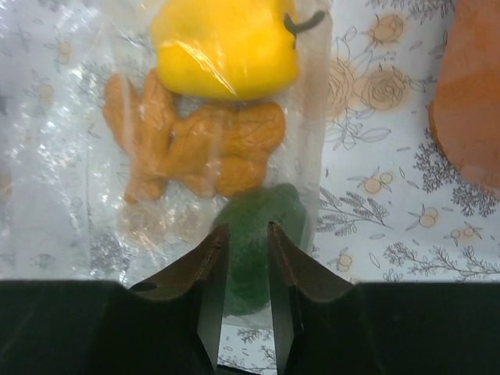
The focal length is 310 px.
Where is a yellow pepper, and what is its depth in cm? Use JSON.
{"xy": [224, 50], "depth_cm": 15.2}
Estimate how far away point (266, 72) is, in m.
0.15
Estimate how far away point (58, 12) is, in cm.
22.6
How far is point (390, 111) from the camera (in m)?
0.21
